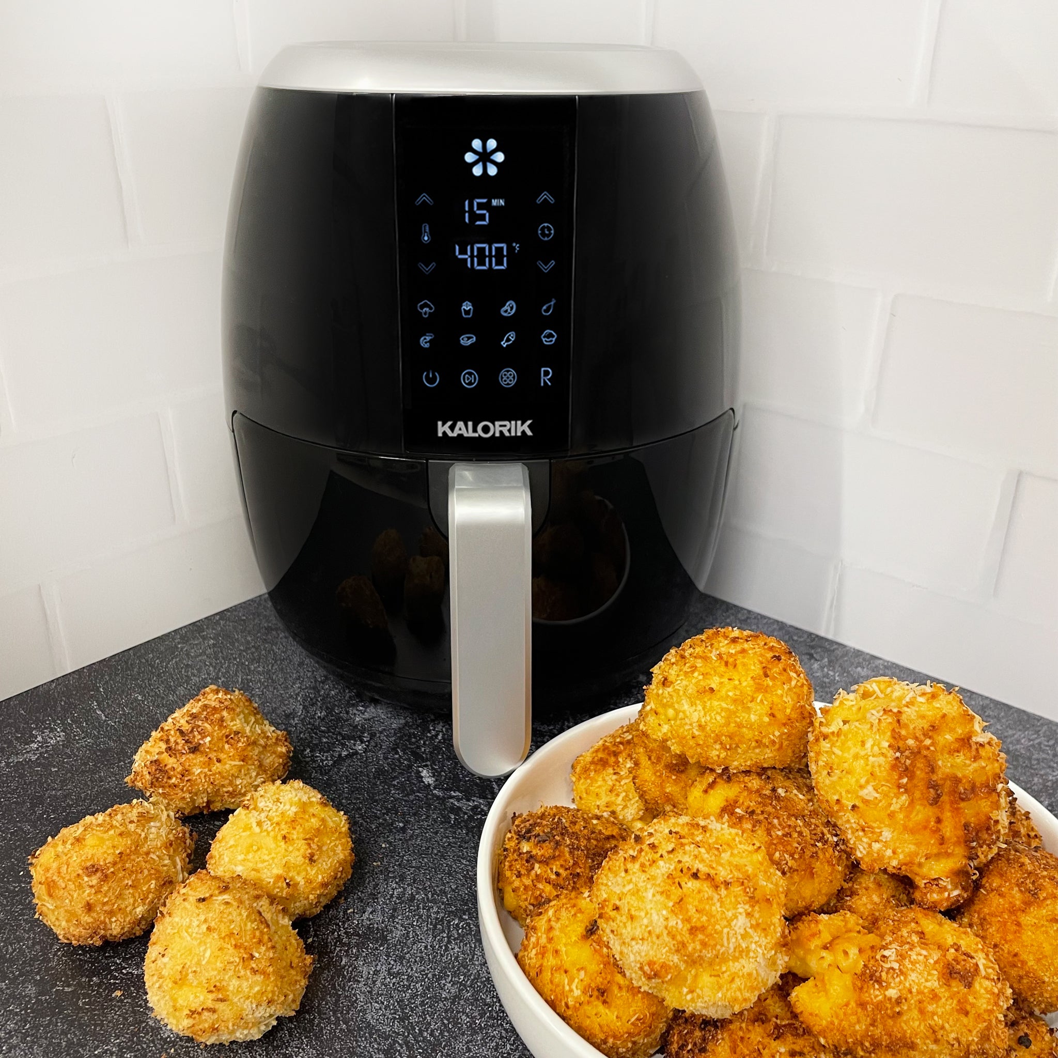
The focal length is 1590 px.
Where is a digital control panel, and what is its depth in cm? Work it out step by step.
Pixel: (483, 271)
Endpoints: (483, 96), (487, 452)
Size in pixels = √((487 - 483)² + (452 - 96)²) = 356 px
Real size ≈ 15.3 cm
Distance = focal length × real size / size in pixels = 1590 × 15.3 / 356 = 68.3 cm
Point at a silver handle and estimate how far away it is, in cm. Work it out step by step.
Pixel: (491, 613)
Endpoints: (489, 464), (493, 775)
Size in pixels = √((493 - 489)² + (775 - 464)²) = 311 px
Real size ≈ 13.8 cm
Distance = focal length × real size / size in pixels = 1590 × 13.8 / 311 = 70.6 cm
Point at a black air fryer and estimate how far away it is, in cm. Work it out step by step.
Pixel: (482, 366)
Endpoints: (472, 49), (493, 774)
Size in pixels = √((493 - 472)² + (774 - 49)²) = 725 px
Real size ≈ 32.5 cm
Distance = focal length × real size / size in pixels = 1590 × 32.5 / 725 = 71.3 cm
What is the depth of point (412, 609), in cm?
75.7
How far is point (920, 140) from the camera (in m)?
0.807
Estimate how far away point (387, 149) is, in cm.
67.8
